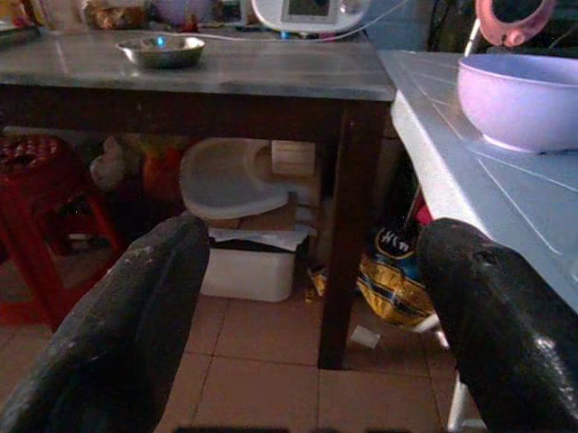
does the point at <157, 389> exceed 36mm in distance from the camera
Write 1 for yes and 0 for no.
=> 1
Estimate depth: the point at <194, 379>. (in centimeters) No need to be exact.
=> 88cm
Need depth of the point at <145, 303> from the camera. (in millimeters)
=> 64mm
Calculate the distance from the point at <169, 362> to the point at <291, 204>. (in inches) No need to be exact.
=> 37in
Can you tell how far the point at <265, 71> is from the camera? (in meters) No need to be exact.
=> 0.54m
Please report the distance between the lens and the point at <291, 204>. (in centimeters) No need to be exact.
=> 100cm
